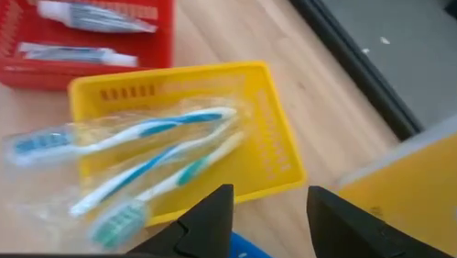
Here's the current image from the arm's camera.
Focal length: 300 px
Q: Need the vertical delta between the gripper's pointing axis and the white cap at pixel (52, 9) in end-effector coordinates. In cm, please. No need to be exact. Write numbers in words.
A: Eight centimetres up.
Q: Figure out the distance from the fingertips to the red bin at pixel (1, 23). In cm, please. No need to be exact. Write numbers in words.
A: Twenty-eight centimetres.
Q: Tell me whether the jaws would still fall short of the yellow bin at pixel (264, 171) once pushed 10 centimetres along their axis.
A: Yes.
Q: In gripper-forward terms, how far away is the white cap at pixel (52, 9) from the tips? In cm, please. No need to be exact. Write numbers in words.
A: Twenty centimetres.
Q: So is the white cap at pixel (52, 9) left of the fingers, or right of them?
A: Left.
